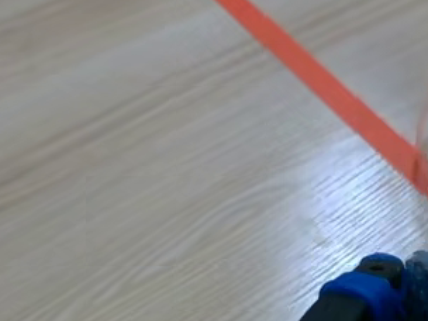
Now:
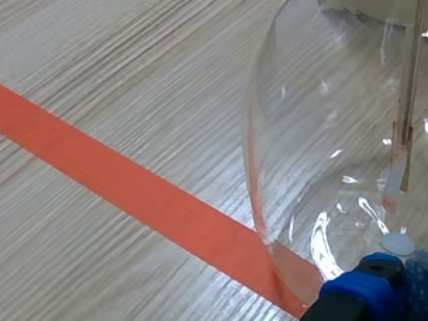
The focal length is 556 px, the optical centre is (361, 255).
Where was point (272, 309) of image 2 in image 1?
[409, 185]
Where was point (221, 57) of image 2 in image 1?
[408, 30]
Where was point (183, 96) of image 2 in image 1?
[379, 50]
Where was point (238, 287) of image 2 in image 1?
[392, 169]
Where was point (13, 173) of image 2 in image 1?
[270, 72]
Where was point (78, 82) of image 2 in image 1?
[314, 25]
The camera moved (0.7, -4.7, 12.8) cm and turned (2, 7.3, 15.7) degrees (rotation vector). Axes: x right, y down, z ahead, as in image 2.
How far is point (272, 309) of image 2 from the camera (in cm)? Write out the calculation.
Match in image 1: (409, 185)
Lens distortion: small
With the camera's turn undone = (409, 185) rotated by (-2, -7.3, -15.7) degrees = (321, 204)
Parallax in y = 204 - 309 = -105 px
Pixels from centre = 204 - 255 = -51 px
Depth = (focal length * move down - pixels from centre * move ahead) / parallax = (556 * (-4.7) - (-51) * 12.8) / (-105) = (-2613.2 - (-652.8)) / (-105) = -1960.4 / (-105) = 18.7 cm
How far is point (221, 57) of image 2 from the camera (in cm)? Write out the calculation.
Match in image 1: (408, 30)
Lens distortion: small
With the camera's turn undone = (408, 30) rotated by (-2, -7.3, -15.7) degrees = (278, 57)
Parallax in x = 278 - 221 = 57 px
Pixels from centre = 278 - 361 = -83 px
Depth = (focal length * move right - pixels from centre * move ahead) / parallax = (556 * 0.7 - (-83) * 12.8) / 57 = (389.2 - (-1062.4)) / 57 = 1451.6 / 57 = 25.5 cm
